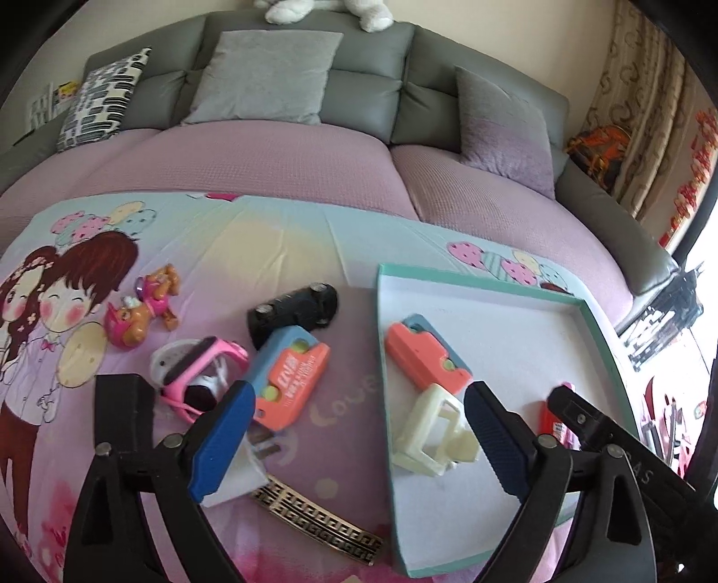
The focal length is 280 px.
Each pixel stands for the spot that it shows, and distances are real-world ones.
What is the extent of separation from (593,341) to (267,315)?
369mm

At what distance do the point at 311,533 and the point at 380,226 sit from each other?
0.317 metres

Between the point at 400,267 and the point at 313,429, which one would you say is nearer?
the point at 313,429

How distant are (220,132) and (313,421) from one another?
0.649 meters

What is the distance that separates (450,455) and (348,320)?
0.430 ft

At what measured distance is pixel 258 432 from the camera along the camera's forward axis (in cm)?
15.6

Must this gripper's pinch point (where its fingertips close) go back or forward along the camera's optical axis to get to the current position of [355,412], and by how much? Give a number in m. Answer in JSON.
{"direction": "forward", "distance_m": 0.047}

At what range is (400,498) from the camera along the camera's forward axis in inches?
5.58

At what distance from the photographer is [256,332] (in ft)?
0.586

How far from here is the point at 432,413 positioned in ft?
0.497

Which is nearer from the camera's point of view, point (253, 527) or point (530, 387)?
point (253, 527)

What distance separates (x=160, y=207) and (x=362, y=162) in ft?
1.270

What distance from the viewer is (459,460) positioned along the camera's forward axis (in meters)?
0.140

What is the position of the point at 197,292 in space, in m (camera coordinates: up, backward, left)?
(0.015, -0.208, 0.138)

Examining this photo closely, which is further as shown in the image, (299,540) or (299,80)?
(299,80)

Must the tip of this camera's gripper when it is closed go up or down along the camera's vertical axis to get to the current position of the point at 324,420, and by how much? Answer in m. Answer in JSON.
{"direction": "down", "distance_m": 0.039}

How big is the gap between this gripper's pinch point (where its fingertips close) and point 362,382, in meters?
0.065

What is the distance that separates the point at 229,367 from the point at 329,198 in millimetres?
297

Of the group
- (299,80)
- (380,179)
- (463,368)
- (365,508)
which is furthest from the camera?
(299,80)

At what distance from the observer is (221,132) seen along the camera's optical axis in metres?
0.489

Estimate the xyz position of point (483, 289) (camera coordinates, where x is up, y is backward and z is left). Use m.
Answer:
(0.020, -0.256, -0.126)

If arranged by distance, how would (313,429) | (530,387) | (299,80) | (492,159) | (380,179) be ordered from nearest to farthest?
(313,429) → (530,387) → (380,179) → (299,80) → (492,159)

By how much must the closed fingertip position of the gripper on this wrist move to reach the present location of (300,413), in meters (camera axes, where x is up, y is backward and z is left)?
(-0.034, -0.040, 0.037)

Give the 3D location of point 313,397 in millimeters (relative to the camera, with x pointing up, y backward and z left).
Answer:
(-60, -179, 30)

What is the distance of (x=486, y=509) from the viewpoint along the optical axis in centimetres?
14.0

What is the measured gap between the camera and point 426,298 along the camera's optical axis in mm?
254

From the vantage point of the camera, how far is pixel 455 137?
28.46 inches
